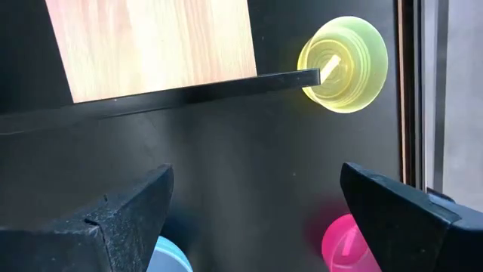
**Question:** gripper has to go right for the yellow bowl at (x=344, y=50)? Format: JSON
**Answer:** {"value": true}

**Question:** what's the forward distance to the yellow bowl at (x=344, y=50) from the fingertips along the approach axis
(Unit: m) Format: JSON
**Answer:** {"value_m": 0.267}

